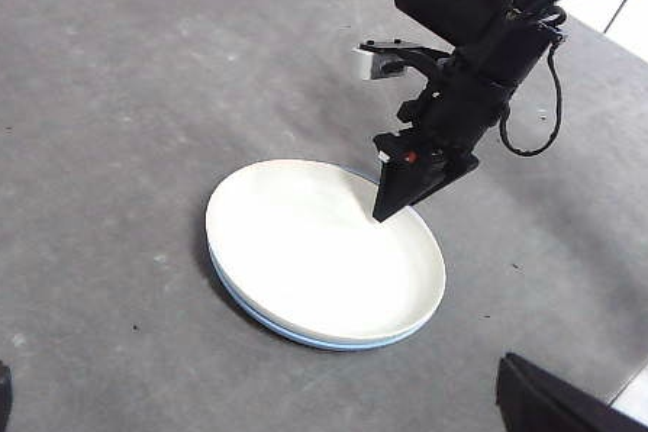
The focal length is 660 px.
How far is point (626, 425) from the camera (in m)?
0.093
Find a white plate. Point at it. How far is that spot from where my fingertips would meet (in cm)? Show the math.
Where the fingertips would meet: at (262, 376), depth ≈ 12.3 cm
White plate: at (335, 279), depth ≈ 53.9 cm
Forward = object depth − fingertip depth = 53.9 − 12.3 = 41.6 cm
Right of the fingertips ≈ 6.3 cm
Down from the fingertips ≈ 2.0 cm
Straight-line distance = √(forward² + right² + down²) = √(41.6² + 6.3² + 2.0²) = 42.1 cm
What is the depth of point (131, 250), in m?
0.532
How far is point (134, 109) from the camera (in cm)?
65.0
